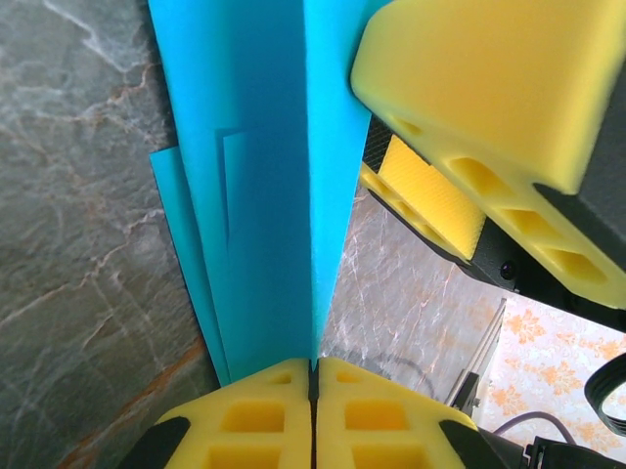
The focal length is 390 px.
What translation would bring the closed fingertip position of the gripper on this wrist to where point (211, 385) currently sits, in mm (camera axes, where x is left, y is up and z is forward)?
(24, 0, -5)

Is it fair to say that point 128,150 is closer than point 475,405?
Yes

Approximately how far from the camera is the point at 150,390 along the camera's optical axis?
75mm

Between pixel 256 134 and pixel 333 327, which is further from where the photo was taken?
pixel 333 327

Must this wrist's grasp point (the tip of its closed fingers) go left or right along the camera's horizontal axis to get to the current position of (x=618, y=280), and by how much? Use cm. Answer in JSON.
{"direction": "right", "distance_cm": 4.6}

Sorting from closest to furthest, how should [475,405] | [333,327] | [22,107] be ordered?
[22,107] < [333,327] < [475,405]

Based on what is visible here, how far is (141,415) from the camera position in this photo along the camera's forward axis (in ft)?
0.24

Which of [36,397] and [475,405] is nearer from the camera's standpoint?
[36,397]

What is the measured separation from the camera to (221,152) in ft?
0.24

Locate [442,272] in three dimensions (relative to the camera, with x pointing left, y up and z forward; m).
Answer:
(-0.085, -0.023, 0.242)

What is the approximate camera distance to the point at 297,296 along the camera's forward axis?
8.5 centimetres

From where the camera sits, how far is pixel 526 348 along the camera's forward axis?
23.97 inches

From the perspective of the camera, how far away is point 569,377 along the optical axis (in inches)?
22.90

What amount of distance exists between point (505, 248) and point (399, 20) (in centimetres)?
8.0

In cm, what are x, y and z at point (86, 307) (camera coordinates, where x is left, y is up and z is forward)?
(3.5, -1.2, 6.1)

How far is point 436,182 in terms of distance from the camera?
0.353 ft

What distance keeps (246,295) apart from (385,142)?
0.05 m

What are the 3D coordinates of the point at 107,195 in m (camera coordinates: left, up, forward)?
(0.032, 0.006, 0.060)

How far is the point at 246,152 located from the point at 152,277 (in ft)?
0.10

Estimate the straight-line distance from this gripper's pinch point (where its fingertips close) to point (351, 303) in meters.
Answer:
0.05

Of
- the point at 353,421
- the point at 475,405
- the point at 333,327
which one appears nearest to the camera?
the point at 353,421

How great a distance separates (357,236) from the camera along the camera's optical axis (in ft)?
0.44

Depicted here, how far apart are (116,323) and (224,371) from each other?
0.105ft

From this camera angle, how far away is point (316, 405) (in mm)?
70

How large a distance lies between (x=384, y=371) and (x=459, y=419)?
0.13 m

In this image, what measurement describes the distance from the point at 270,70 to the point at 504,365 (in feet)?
2.30

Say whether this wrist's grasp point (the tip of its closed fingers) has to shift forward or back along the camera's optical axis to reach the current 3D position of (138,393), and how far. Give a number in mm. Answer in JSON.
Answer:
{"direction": "back", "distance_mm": 21}
